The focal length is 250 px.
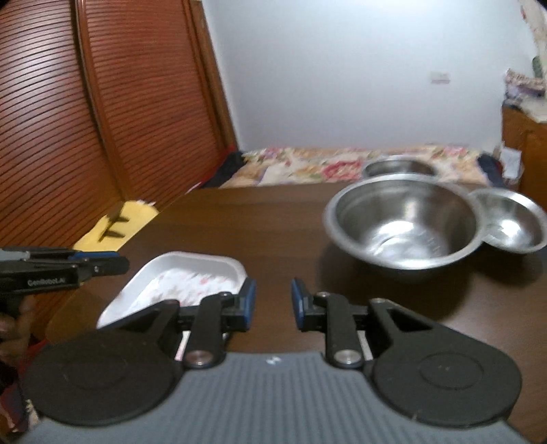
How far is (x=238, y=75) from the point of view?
6.920 feet

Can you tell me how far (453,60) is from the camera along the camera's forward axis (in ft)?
4.310

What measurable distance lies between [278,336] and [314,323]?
0.133m

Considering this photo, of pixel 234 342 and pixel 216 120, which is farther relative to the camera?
pixel 216 120

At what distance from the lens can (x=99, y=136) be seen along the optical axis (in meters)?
0.776

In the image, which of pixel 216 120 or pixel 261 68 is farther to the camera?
pixel 261 68

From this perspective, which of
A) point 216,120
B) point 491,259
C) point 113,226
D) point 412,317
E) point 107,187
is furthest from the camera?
point 216,120

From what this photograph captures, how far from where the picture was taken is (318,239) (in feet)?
1.084

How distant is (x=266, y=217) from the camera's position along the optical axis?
408 mm

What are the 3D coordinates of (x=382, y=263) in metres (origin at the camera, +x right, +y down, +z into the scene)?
(0.084, 0.031, 0.186)

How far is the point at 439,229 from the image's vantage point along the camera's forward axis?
25.8 cm

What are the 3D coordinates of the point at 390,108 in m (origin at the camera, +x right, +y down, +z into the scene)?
(0.950, -0.957, 1.792)

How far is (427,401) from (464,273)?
0.251 metres

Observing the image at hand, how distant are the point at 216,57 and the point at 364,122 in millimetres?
1561

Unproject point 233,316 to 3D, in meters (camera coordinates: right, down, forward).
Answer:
(-0.017, 0.038, 0.098)

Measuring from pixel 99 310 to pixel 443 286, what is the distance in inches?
17.19

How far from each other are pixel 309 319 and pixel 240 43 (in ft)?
8.270

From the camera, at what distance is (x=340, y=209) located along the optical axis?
0.933 feet

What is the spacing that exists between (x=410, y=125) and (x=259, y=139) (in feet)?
4.729

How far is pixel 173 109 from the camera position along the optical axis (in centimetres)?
109.0

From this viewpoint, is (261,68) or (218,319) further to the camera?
(261,68)

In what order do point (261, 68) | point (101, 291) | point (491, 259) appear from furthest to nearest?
1. point (261, 68)
2. point (101, 291)
3. point (491, 259)

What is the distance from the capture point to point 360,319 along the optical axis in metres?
0.092
